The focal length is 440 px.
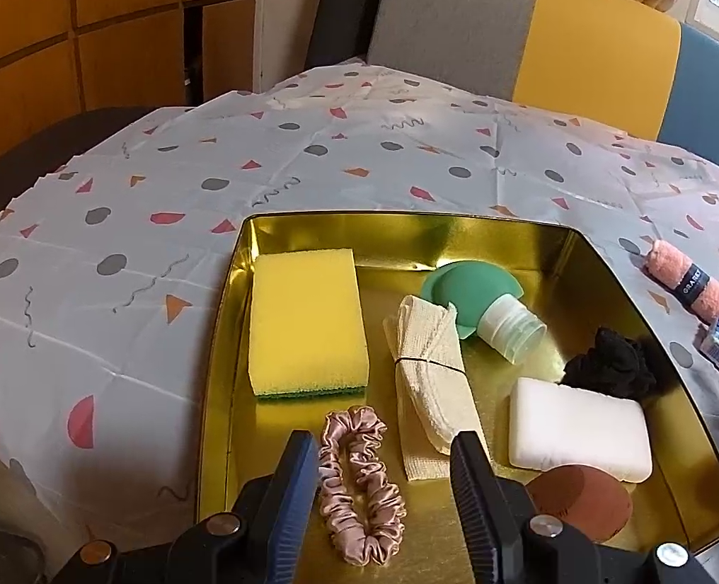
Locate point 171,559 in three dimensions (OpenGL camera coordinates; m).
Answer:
(-0.035, -0.047, -0.062)

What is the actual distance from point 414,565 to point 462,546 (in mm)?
28

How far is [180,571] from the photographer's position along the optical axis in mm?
60

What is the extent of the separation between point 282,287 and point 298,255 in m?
0.032

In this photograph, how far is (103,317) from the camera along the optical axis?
293mm

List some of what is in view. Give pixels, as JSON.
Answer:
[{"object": "gold metal tray", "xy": [641, 313]}]

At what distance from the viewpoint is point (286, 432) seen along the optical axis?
23.8cm

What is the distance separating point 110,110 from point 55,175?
282mm

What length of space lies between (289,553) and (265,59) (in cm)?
161.6

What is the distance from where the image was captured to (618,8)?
748 mm

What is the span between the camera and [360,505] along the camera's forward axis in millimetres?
200

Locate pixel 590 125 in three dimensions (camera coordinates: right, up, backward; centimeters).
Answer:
(52.7, 39.8, -85.6)

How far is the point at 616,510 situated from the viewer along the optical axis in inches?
6.62

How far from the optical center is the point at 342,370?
0.809 feet

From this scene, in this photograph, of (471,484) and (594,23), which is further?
(594,23)

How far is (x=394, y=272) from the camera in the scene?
0.352 metres

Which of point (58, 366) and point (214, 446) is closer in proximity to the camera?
point (214, 446)

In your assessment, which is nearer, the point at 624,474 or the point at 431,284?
the point at 624,474
